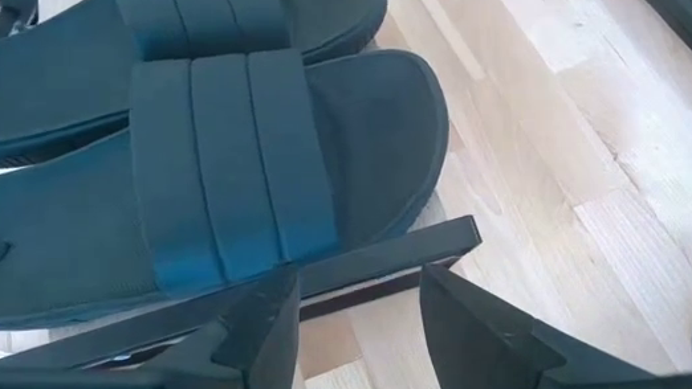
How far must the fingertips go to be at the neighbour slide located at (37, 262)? 0.161 m.
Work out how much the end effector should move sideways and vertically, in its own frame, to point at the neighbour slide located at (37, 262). Left by 0.138 m, then down by 0.029 m.
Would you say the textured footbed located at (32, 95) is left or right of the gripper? Left.
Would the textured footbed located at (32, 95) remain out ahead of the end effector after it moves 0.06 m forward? Yes.
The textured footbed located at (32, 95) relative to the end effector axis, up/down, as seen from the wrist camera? Up by 0.038 m.
